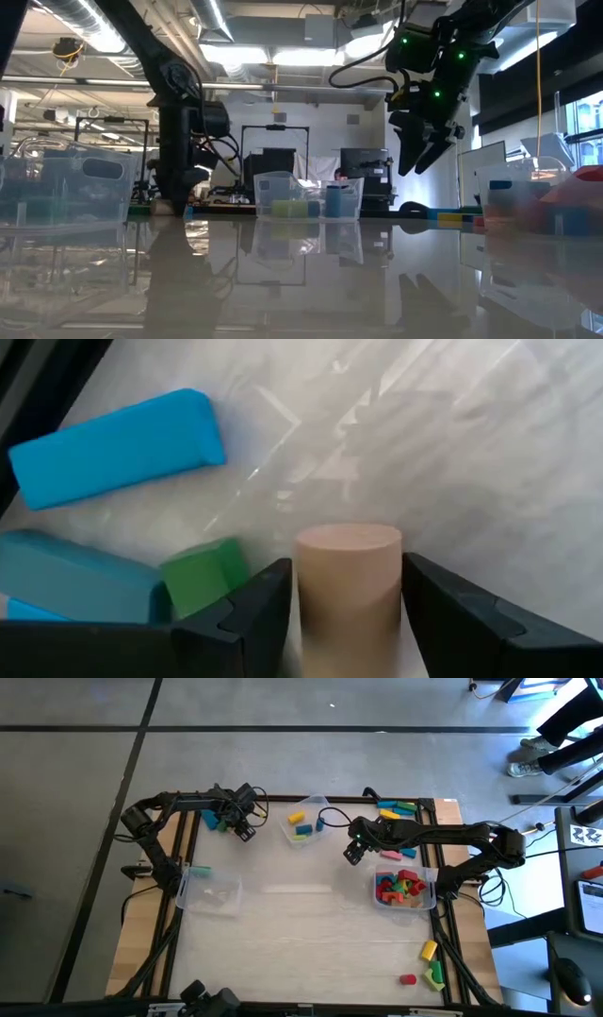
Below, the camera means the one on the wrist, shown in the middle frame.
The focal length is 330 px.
### Identify the one closer to the camera: the green block seen at x=204, y=575 or the pale pink cylinder block seen at x=349, y=581. Answer in JSON.
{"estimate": "pale pink cylinder block"}

### Any idea how far pixel x=480, y=580 is from the pale pink cylinder block seen at x=349, y=581, in millimeters? Answer in JSON.
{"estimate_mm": 48}

### How far off is pixel x=176, y=443 from whoever took this picture, in millimeters? Answer in JSON.
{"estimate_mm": 107}

### Please tell me the depth of pixel x=397, y=398 as seen from the camera. (Unit: millimeters) Answer in JSON.
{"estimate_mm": 101}

### Please tell me whether pixel x=153, y=623 or pixel x=380, y=616 is farther from the camera. Answer in JSON.
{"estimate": "pixel x=153, y=623"}

